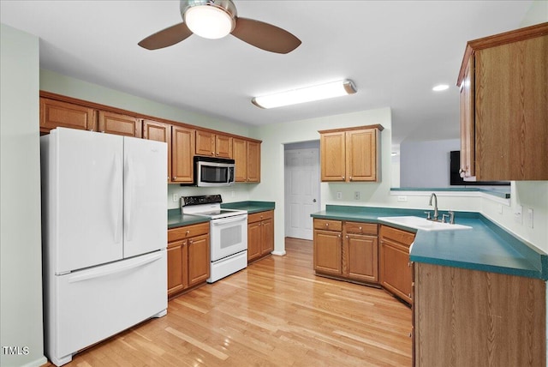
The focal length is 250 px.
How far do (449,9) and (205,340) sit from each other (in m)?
3.04

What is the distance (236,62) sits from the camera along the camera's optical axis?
2.31 metres

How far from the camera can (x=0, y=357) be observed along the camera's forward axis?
1.71 metres

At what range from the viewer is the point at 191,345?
211 cm

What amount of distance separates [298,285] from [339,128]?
2.43m

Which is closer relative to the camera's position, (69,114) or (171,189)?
(69,114)

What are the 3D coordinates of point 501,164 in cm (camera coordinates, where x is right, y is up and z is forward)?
(116, 10, 129)

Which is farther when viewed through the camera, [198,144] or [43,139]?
[198,144]

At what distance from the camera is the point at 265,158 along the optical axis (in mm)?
4945

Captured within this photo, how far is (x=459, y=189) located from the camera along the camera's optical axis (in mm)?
3174

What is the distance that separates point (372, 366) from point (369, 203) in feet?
7.87

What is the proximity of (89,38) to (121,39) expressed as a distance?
233 millimetres

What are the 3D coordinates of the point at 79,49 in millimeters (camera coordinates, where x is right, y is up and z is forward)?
(-1603, 1103, 2076)

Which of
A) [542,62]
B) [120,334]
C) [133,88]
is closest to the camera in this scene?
[542,62]

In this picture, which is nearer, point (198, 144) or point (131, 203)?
point (131, 203)

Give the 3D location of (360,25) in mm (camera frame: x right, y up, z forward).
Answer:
(603, 1107, 1768)

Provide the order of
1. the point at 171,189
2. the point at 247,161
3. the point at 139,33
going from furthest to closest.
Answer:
the point at 247,161 > the point at 171,189 > the point at 139,33

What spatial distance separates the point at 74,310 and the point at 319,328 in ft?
6.67

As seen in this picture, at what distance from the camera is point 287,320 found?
249cm

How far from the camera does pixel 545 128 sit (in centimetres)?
121

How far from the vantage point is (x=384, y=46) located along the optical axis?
2053 millimetres

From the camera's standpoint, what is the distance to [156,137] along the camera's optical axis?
311cm

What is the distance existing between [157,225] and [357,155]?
108 inches
